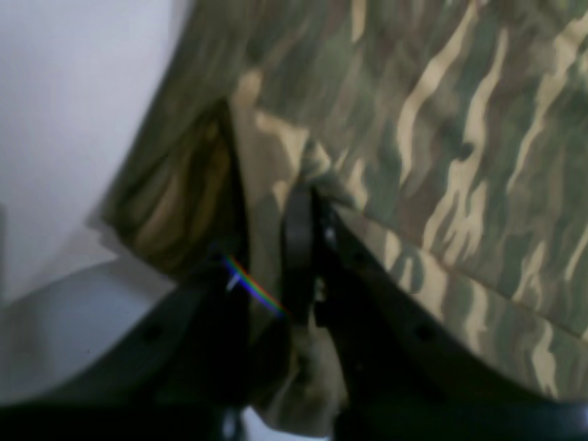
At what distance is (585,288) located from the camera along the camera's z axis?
20.1cm

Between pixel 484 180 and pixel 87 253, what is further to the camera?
pixel 484 180

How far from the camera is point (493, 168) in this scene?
17.1 cm

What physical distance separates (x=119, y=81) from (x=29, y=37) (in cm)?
2.3

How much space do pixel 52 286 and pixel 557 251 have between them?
0.791 feet

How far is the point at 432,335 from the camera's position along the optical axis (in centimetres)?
6.4

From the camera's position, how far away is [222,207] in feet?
0.344

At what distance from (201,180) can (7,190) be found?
50mm

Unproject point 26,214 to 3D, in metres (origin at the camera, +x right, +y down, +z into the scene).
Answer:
(-0.072, -0.002, 0.089)

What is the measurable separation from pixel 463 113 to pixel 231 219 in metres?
0.125

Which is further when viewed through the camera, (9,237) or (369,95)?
(369,95)

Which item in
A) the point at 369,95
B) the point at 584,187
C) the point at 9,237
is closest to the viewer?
the point at 9,237

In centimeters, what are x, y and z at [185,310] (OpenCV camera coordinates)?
(-2.3, 1.9, 6.9)

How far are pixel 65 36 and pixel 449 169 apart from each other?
0.156 meters

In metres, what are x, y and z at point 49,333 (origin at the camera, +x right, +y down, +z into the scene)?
(-0.069, 0.032, 0.093)

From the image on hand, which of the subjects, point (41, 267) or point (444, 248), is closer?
point (41, 267)

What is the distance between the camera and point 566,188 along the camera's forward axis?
7.50 inches

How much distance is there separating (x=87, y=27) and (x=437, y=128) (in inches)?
5.48

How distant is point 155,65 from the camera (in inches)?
4.04

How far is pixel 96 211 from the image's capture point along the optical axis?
96 millimetres

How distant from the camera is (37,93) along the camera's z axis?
0.288 ft

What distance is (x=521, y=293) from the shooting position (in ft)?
0.600

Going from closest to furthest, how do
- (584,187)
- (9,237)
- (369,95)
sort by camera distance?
(9,237), (369,95), (584,187)
